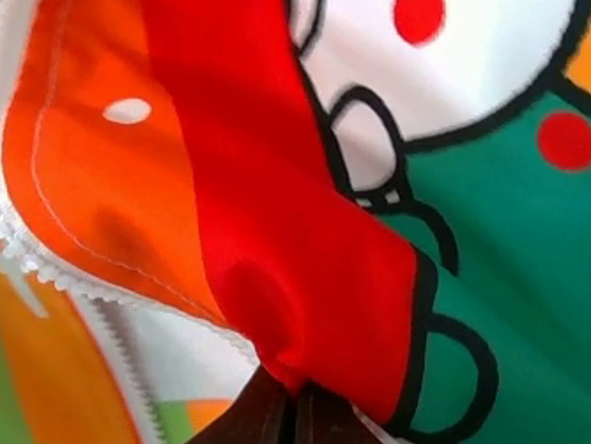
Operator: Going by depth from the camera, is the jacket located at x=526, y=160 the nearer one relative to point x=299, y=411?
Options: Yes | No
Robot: No
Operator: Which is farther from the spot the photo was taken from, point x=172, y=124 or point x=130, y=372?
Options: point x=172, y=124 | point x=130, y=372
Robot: point x=130, y=372
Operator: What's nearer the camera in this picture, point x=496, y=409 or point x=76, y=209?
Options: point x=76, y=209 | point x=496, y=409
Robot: point x=496, y=409
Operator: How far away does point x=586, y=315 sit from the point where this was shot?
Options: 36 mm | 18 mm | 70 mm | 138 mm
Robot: 138 mm
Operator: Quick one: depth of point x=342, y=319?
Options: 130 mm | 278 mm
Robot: 130 mm
